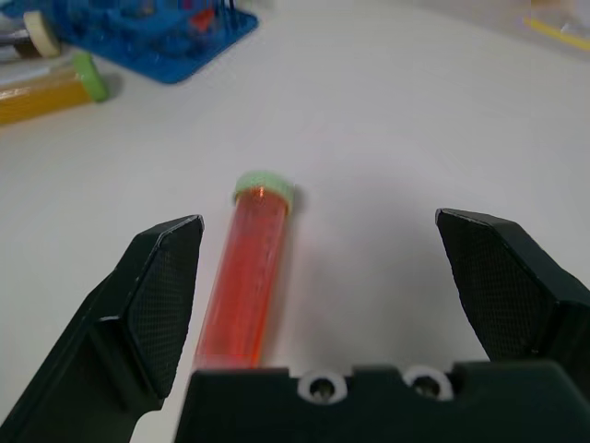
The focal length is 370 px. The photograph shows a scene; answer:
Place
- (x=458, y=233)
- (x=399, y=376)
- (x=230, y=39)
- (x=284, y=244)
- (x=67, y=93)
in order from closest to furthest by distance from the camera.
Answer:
1. (x=399, y=376)
2. (x=458, y=233)
3. (x=284, y=244)
4. (x=67, y=93)
5. (x=230, y=39)

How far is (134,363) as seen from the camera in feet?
0.208

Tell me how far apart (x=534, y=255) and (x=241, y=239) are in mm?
133

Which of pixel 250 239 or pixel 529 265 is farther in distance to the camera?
pixel 250 239

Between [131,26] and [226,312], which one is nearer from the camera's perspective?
[226,312]

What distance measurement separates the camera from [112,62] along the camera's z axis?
31.1 cm

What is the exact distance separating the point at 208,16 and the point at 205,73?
5.1cm

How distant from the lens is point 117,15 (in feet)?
0.924

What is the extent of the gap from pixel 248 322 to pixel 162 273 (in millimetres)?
93

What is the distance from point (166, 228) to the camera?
0.083 metres

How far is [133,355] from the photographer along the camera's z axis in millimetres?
62

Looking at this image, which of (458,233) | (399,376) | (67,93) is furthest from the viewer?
(67,93)

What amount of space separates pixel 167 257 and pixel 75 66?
0.261m

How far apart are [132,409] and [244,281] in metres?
0.103

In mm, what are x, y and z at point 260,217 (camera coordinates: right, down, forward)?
(-16, -1, 188)

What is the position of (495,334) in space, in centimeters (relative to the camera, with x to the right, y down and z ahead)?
(4.2, 2.3, 7.4)

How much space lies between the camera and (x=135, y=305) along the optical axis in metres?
0.062

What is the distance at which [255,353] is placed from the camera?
15.7cm

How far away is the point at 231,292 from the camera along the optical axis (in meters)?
0.165

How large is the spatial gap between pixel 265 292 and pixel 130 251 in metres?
0.105

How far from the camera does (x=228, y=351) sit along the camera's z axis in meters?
0.152

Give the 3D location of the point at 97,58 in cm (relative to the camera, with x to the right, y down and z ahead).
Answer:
(-16.8, -14.0, 31.4)

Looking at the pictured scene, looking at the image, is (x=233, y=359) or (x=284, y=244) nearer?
(x=233, y=359)
